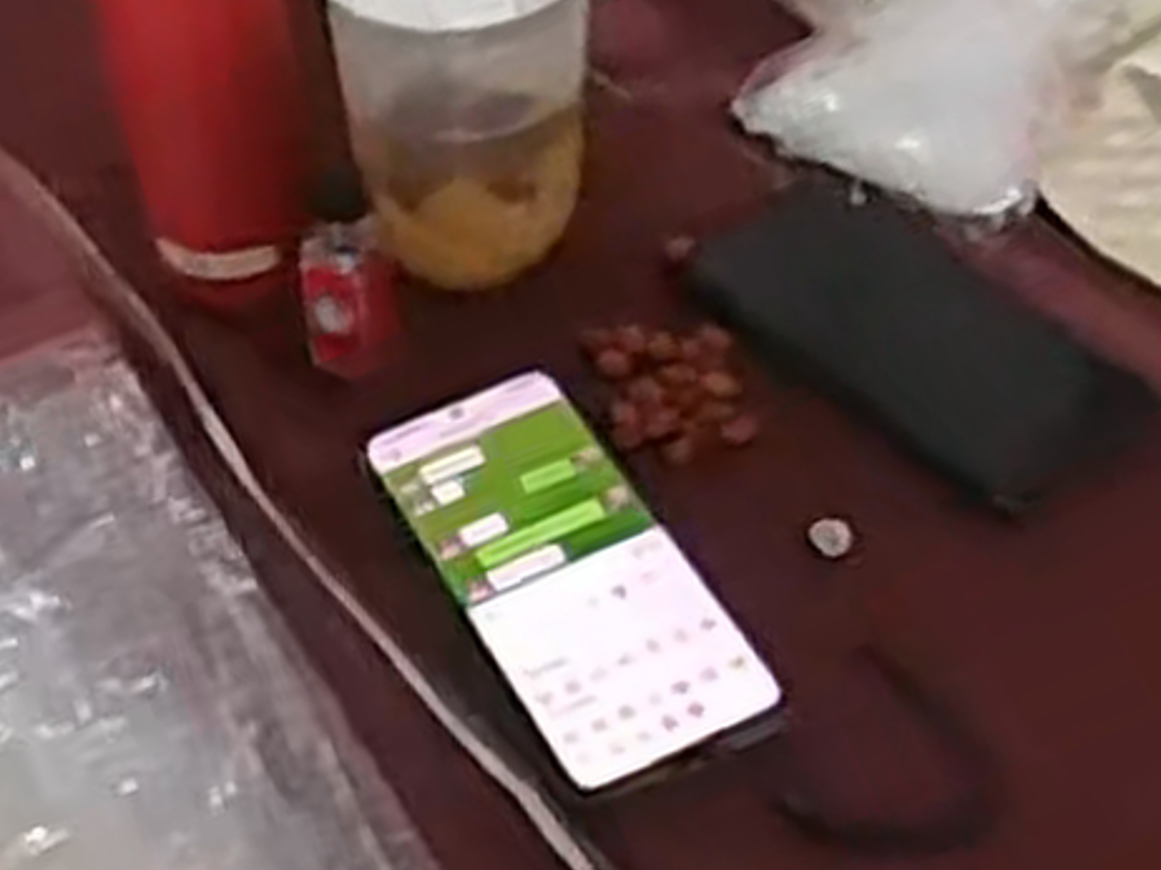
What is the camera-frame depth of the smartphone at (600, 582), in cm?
64.4
